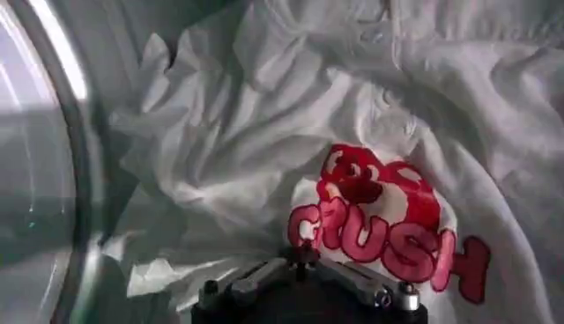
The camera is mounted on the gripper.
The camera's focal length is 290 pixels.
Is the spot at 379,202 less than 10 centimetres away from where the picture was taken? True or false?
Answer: false
